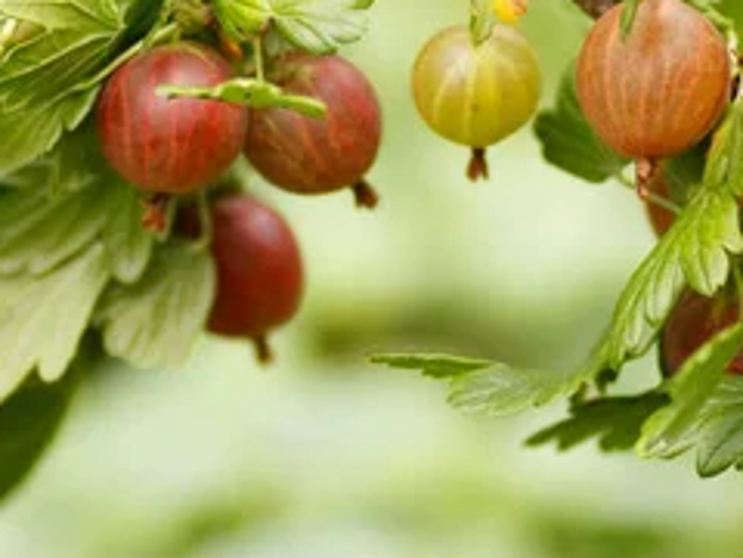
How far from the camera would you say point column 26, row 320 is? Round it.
Maybe 32 centimeters.

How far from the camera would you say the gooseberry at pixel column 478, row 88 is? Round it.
Maybe 31 centimeters.

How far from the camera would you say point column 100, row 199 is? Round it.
Maybe 33 centimeters.

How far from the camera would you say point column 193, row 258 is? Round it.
Maybe 33 centimeters.

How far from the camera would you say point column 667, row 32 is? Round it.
Maybe 29 centimeters.

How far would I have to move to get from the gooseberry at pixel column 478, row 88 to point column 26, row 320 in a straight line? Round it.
The distance is about 6 centimeters.

